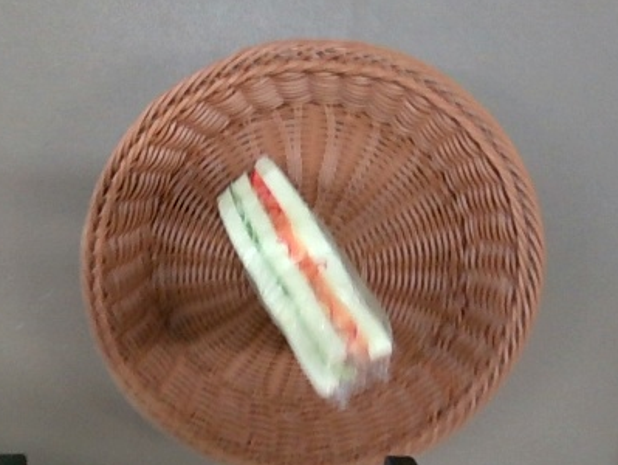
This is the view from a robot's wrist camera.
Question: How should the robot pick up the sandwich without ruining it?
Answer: Grip it gently across its narrow width, using just enough force to lift it without squashing the soft bread.

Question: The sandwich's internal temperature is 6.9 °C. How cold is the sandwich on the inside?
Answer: The sandwich is 6.9 °C on the inside.

Question: Is the round reddish-brown woven basket seen at (161, 357) nearer to the camera than the sandwich seen at (305, 279), or the other way round?
Answer: the sandwich

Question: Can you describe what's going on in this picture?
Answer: A wrapped sandwich with layered fillings lies at an angle inside a round woven basket, seen from above. The basket rests on a plain grey surface, and small dark shapes show at the bottom edge of the view.

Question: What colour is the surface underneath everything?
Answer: Grey

